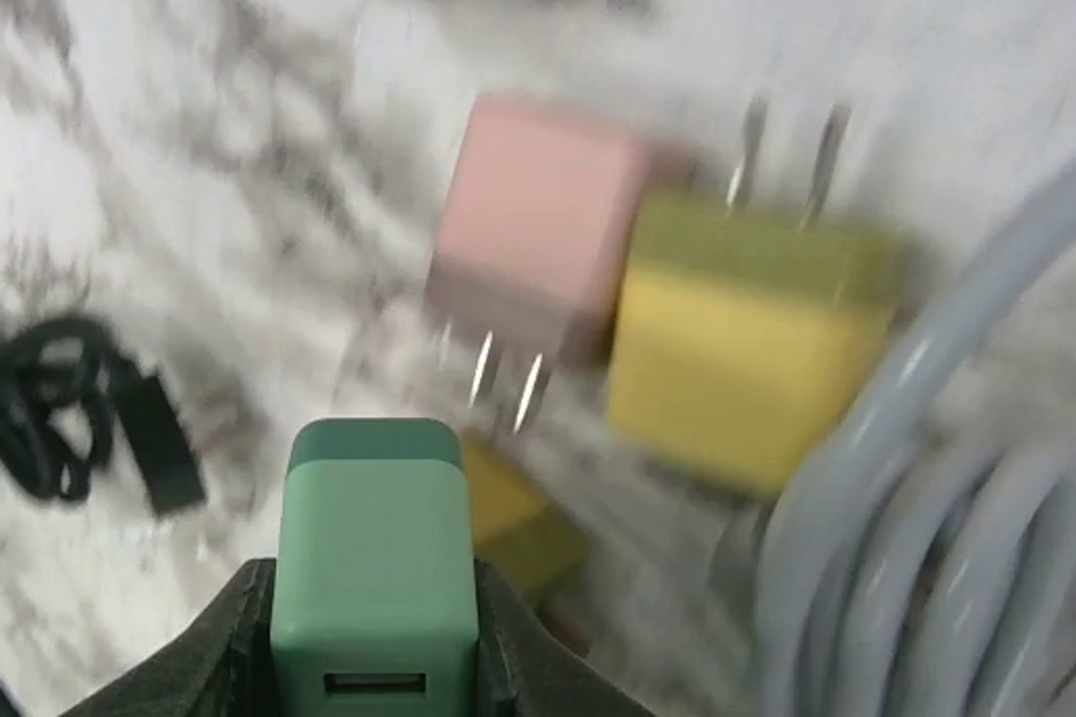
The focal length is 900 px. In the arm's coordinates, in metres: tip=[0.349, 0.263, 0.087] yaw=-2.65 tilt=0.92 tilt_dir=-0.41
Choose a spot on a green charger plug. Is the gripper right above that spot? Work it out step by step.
Green charger plug: at (374, 572)
Going straight down, the gripper lands at: (592, 499)
Gap right in the image: about 0.020 m (measured parallel to the ground, though from here the point appears left of the landing spot)
Gap up in the image: about 0.011 m (measured parallel to the ground, though from here the point appears below the landing spot)
Image right, in the arm's axes = (cos(yaw), sin(yaw)) = (cos(-2.65), sin(-2.65)) = (-0.882, -0.472)
Image up, in the arm's axes = (-sin(yaw), cos(yaw)) = (0.472, -0.882)
Move = gap right * image right + gap up * image up = 0.020 * (-0.882, -0.472) + 0.011 * (0.472, -0.882) = (-0.012, -0.019) m
Target = tip + move = (0.349, 0.263) + (-0.012, -0.019) = (0.337, 0.244) m
Distance to move = sqrt((-0.012)^2 + (-0.019)^2) = 0.022 m
Lined up (within 0.02 m)? 0.022 >= 0.02, so no
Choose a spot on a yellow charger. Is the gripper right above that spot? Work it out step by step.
Yellow charger: at (761, 291)
Going straight down, the gripper lands at: (592, 499)
Gap right in the image: about 0.045 m
Gap up in the image: about 0.045 m
Image right, in the arm's axes = (cos(yaw), sin(yaw)) = (cos(-2.65), sin(-2.65)) = (-0.882, -0.472)
Image up, in the arm's axes = (-sin(yaw), cos(yaw)) = (0.472, -0.882)
Move = gap right * image right + gap up * image up = 0.045 * (-0.882, -0.472) + 0.045 * (0.472, -0.882) = (-0.018, -0.061) m
Target = tip + move = (0.349, 0.263) + (-0.018, -0.061) = (0.331, 0.202) m
Distance to move = sqrt((-0.018)^2 + (-0.061)^2) = 0.064 m
Lined up (within 0.02 m)? 0.064 >= 0.02, so no
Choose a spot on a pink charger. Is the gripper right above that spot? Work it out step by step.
Pink charger: at (559, 169)
Going straight down, the gripper lands at: (592, 499)
Gap right in the image: about 0.007 m (measured parallel to the ground, though from here the point appears left of the landing spot)
Gap up in the image: about 0.068 m
Image right, in the arm's axes = (cos(yaw), sin(yaw)) = (cos(-2.65), sin(-2.65)) = (-0.882, -0.472)
Image up, in the arm's axes = (-sin(yaw), cos(yaw)) = (0.472, -0.882)
Move = gap right * image right + gap up * image up = 0.007 * (-0.882, -0.472) + 0.068 * (0.472, -0.882) = (0.026, -0.063) m
Target = tip + move = (0.349, 0.263) + (0.026, -0.063) = (0.375, 0.200) m
Distance to move = sqrt(0.026^2 + (-0.063)^2) = 0.068 m
Lined up (within 0.02 m)? 0.068 >= 0.02, so no
